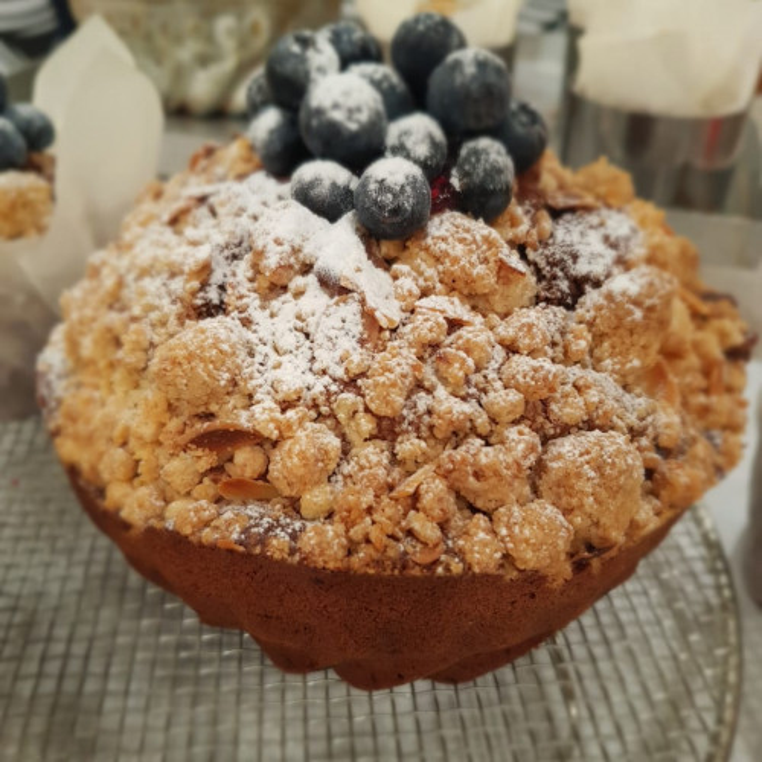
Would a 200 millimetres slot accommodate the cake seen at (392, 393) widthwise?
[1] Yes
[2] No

[1] Yes

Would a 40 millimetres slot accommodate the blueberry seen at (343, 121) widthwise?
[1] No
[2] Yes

[2] Yes

